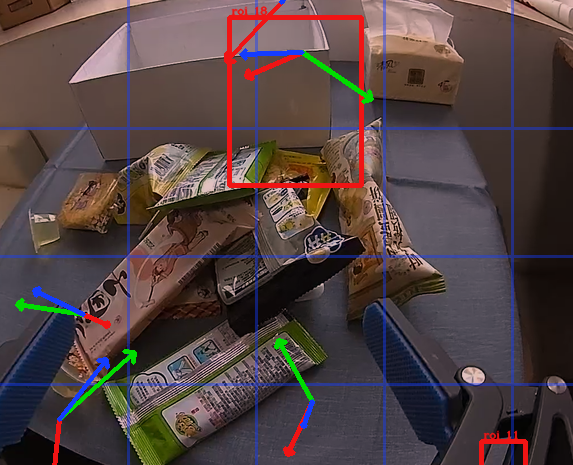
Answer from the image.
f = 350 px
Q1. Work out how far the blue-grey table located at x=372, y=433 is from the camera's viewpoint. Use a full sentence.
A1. The distance from the camera to the blue-grey table located at x=372, y=433 is 211 mm.

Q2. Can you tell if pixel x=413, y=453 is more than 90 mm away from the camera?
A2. yes

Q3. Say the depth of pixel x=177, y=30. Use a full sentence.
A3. The distance from the camera to pixel x=177, y=30 is 445 mm.

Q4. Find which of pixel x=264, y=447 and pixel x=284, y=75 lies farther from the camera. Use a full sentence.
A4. Of the pair pixel x=264, y=447 and pixel x=284, y=75, the one farther out is pixel x=284, y=75.

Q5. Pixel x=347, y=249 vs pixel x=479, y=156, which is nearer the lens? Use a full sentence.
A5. Comparing pixel x=347, y=249 and pixel x=479, y=156, the smaller distance from the camera belongs to pixel x=347, y=249.

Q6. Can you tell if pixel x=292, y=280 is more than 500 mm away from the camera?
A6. no

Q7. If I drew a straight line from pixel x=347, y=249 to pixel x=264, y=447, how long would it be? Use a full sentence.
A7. distance from pixel x=347, y=249 to pixel x=264, y=447 is roughly 149 mm

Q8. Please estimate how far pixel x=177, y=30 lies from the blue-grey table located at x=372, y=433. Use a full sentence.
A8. A straight line from pixel x=177, y=30 to the blue-grey table located at x=372, y=433 would be 556 mm long.

